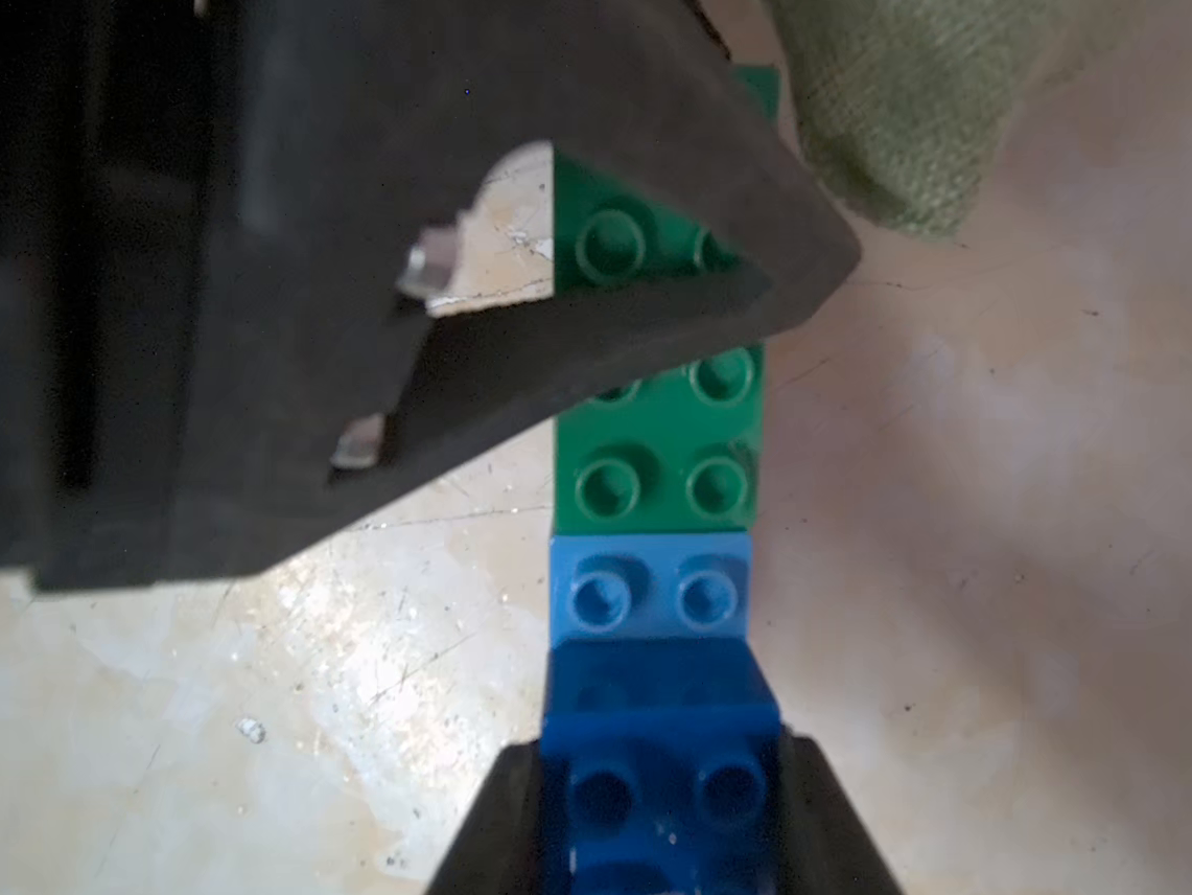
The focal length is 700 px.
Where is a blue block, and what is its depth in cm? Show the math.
Pixel: (648, 586)
Opposite edges: (551, 590), (747, 585)
Span in pixels = sqrt((747 - 551)**2 + (590 - 585)**2) = 196 px
Physical span ~ 3.1 cm
Depth = focal length * physical span / span in pixels = 700 * 3.1 / 196 = 11.1 cm
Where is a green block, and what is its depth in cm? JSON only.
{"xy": [655, 446], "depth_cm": 10.9}
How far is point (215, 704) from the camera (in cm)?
18.7
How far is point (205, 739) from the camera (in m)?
0.187
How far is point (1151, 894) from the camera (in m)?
0.182
